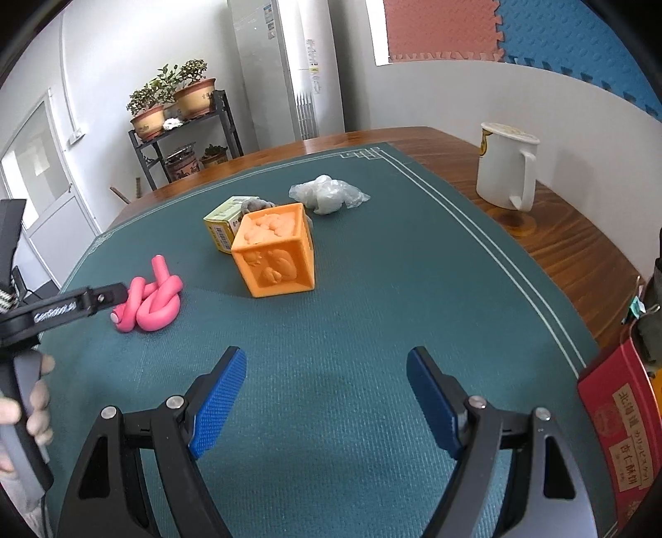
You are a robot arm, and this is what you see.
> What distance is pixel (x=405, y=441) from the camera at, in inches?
About 4.6 in.
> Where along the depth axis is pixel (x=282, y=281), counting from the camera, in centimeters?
About 20.1 cm.
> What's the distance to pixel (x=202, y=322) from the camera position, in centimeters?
About 20.2 cm.
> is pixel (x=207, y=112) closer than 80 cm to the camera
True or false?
False.
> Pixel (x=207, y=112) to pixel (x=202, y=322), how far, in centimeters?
About 141.4 cm.
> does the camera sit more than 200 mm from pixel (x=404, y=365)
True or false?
False.
